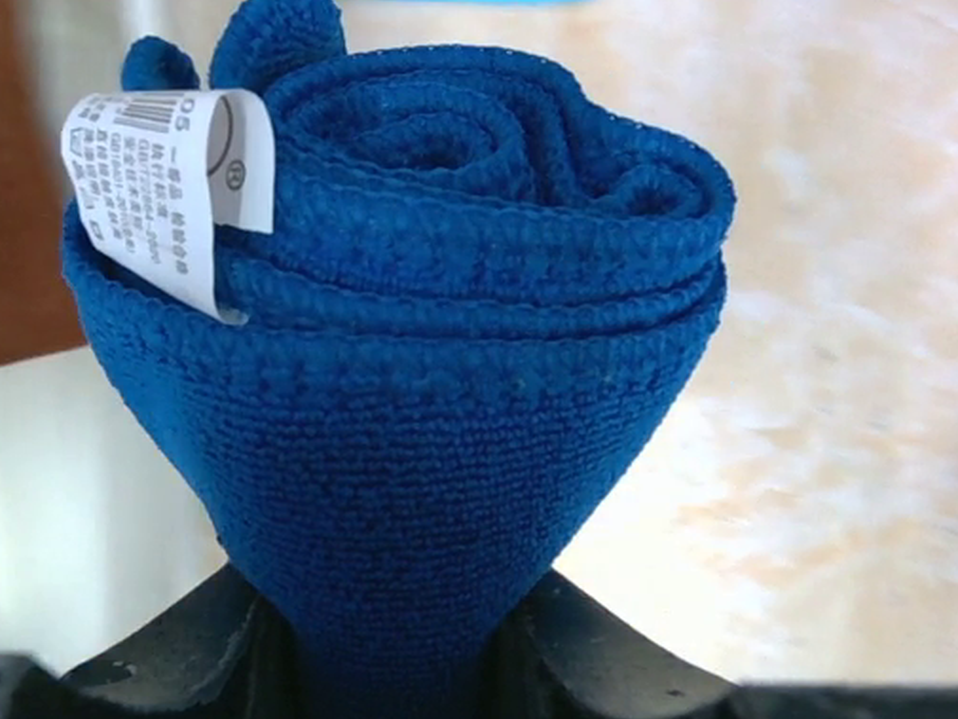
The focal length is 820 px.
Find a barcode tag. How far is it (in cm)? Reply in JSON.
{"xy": [165, 150], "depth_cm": 7.0}
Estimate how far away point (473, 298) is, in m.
0.073
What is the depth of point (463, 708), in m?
0.100
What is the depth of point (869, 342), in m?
0.343
